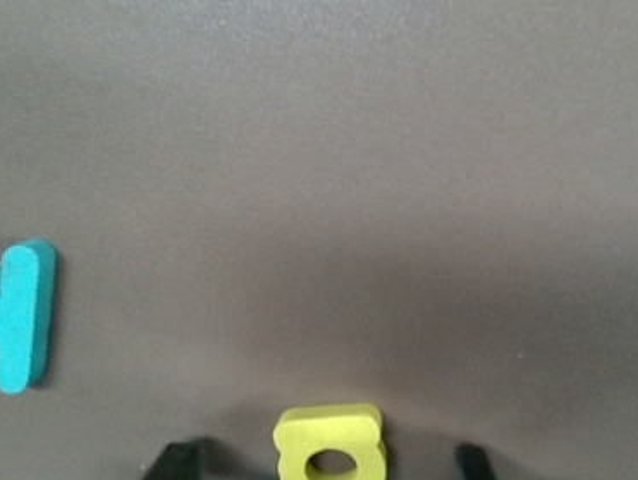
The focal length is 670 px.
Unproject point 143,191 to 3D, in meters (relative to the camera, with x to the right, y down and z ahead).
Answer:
(-0.039, -0.011, 0.152)

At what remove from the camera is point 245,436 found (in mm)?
159

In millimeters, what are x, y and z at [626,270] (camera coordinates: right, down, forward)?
(67, 7, 140)

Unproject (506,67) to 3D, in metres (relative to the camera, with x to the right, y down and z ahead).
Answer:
(0.039, -0.036, 0.136)

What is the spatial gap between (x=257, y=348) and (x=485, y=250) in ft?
0.186

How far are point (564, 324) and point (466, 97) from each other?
5.4 cm

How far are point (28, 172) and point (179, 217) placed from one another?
3.6cm

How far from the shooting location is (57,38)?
14.9cm

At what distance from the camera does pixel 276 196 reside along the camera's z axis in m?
0.148

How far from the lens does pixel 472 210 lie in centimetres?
14.2

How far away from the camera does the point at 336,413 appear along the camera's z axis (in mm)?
150

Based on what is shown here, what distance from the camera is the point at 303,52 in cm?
14.2

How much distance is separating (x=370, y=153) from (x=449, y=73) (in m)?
0.024

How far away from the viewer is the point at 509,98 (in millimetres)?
137

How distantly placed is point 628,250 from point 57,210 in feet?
0.418

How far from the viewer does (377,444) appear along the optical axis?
0.148 metres

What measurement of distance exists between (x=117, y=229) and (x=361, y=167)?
5.7 centimetres

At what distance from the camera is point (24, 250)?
0.150 m
